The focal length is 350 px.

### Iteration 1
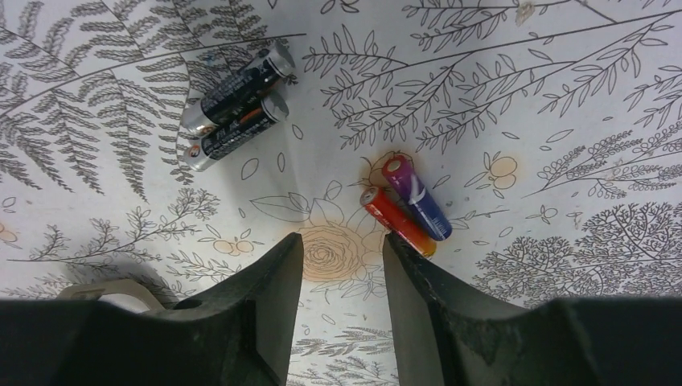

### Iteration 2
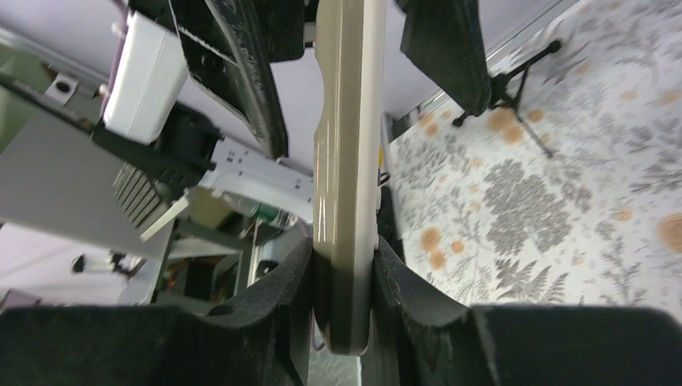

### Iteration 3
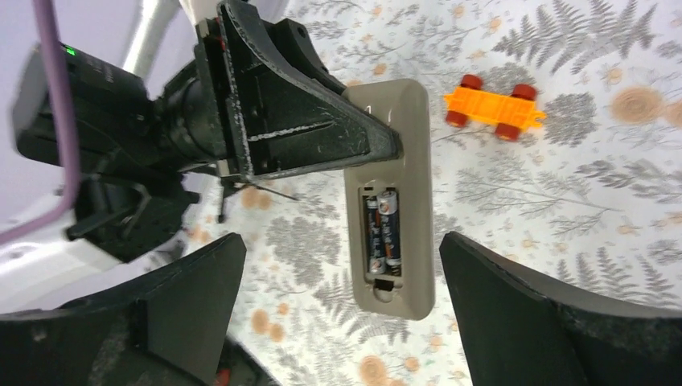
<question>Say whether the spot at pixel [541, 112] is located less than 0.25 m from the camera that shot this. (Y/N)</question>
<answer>N</answer>
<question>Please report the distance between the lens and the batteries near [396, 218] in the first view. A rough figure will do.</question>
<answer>That's 0.15 m.</answer>
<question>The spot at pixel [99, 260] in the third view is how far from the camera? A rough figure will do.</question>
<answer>Depth: 0.27 m.</answer>
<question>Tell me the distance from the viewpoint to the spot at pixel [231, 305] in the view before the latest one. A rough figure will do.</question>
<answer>Close to 0.07 m.</answer>
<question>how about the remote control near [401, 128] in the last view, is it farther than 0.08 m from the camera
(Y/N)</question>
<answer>Y</answer>
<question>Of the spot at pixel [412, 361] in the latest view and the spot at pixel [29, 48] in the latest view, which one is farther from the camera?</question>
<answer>Probably the spot at pixel [29, 48] in the latest view.</answer>
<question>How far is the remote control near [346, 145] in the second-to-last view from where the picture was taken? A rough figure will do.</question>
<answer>Its depth is about 0.10 m.</answer>
